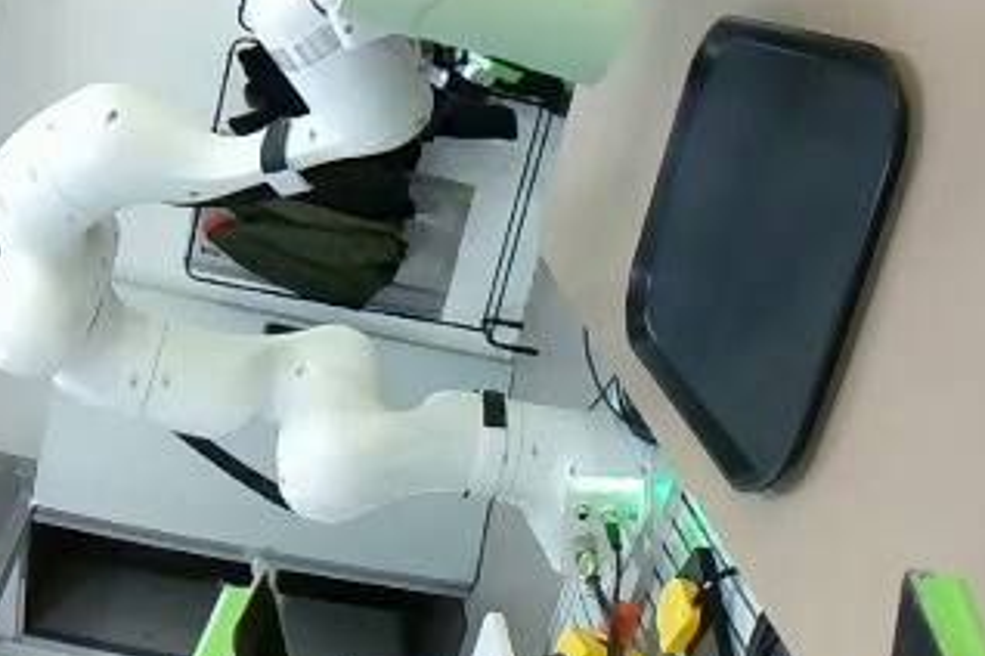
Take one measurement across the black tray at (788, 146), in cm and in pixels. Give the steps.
Physical span ≈ 26.6 cm
Opposite edges: (700, 442), (820, 35)
Span in pixels = √((820 - 700)² + (442 - 35)²) = 424 px
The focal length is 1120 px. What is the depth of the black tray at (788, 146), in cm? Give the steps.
Depth = focal length × physical span / span in pixels = 1120 × 26.6 / 424 = 70.3 cm
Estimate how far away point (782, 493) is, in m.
0.615
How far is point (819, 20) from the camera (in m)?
0.686
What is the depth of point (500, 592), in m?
4.553
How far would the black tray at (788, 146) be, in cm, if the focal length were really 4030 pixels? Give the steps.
Depth = focal length × physical span / span in pixels = 4030 × 26.6 / 424 = 252.8 cm
